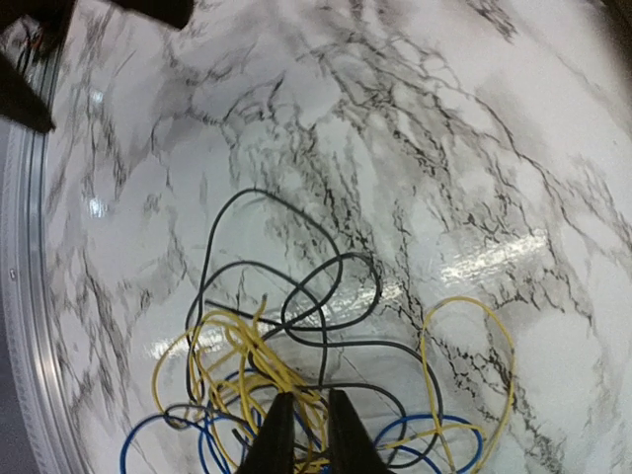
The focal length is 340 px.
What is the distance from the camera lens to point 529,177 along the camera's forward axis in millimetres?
135

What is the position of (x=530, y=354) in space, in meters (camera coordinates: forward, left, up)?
(0.124, -0.100, -0.053)

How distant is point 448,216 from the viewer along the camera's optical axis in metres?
0.145

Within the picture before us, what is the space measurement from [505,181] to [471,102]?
0.043 m

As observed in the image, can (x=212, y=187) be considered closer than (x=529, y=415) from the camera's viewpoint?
No

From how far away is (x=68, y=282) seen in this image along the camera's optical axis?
0.225 metres

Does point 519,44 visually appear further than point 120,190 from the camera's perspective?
No

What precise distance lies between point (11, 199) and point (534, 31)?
1.648ft

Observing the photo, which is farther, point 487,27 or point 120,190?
point 120,190

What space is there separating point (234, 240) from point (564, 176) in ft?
0.561

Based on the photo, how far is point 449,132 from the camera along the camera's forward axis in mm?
150

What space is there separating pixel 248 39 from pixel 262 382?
209mm

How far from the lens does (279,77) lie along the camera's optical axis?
7.30 inches

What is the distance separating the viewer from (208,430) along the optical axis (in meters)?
0.168

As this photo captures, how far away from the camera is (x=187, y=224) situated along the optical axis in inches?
7.50

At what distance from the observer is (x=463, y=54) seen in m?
0.152

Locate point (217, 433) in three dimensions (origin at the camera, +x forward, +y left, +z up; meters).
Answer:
(0.166, 0.051, -0.112)
